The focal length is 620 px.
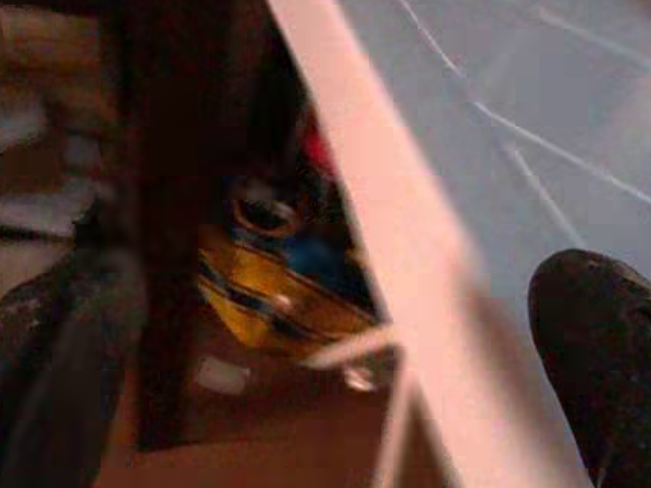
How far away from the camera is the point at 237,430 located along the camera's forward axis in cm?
84.1

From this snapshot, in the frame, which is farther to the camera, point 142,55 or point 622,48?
point 142,55

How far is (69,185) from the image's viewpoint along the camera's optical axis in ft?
2.507

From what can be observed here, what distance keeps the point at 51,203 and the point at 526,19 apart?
24.69 inches

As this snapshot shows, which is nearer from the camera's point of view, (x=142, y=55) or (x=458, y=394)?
(x=458, y=394)

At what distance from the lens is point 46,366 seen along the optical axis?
0.068 m

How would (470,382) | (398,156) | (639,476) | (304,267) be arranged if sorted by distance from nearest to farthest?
1. (639,476)
2. (470,382)
3. (398,156)
4. (304,267)

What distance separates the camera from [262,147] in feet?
2.943

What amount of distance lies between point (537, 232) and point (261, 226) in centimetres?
69.4

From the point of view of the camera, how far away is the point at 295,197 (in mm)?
864

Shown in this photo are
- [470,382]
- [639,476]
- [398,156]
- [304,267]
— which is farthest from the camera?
[304,267]

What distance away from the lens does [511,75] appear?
8.99 inches

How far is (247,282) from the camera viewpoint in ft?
2.685

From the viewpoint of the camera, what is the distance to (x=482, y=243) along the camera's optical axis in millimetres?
154

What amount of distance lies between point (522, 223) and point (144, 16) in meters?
0.285

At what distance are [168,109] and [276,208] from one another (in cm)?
44.2

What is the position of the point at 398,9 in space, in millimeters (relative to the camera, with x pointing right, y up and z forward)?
(29, 94, 251)

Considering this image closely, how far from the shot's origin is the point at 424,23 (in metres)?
0.246

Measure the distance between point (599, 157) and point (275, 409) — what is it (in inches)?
29.02

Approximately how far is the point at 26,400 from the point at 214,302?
77.4 cm

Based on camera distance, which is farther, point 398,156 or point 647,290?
point 398,156

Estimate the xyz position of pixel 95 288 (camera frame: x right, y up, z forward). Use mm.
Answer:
(-31, -6, 82)

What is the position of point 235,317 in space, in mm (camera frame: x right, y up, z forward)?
(-120, -98, 822)
